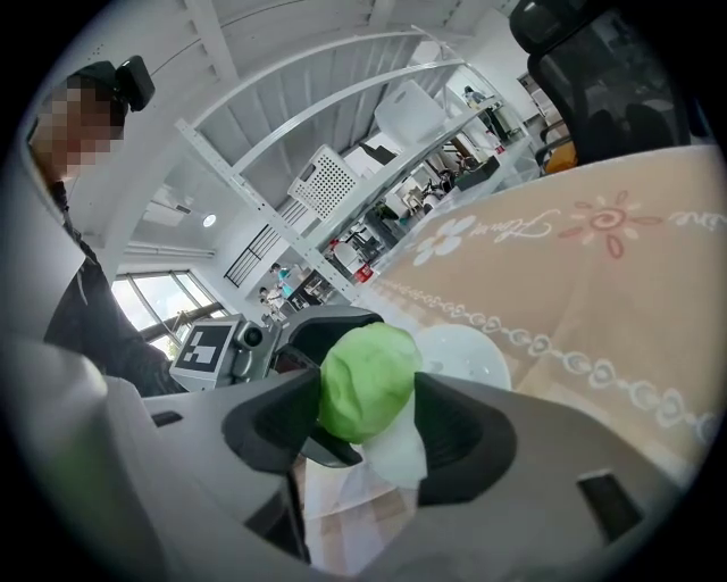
The point at 469,242 — depth, in cm? Tell me briefly.

27.3 cm or so.

Judging by depth only, is the point at 227,273 nearer to the viewer than the point at 484,214?

no

please estimate depth for the point at 294,243
Measure in cm. Tell me briefly.

Roughly 55.9 cm from the viewpoint.

Which has the larger depth value, the white round plate at 471,358 or the point at 366,277? Tell me briefly.

It's the point at 366,277.

Along the viewing direction, how far away is the point at 460,366, in cm? Tell me briefly.

The depth is 13.0 cm.

How far is the point at 398,292 away from the white round plate at 471,358, in cm? Tell me briefly.

It's about 24.2 cm.

How far off is the point at 398,292 from whoever took this picture, in cm? Tell me briefly.

Maybe 36.2 cm.

If you stretched a string from the point at 469,242 straight to the point at 460,366, how long would it be, in cm? Tell me briefly.

That's roughly 23.0 cm.

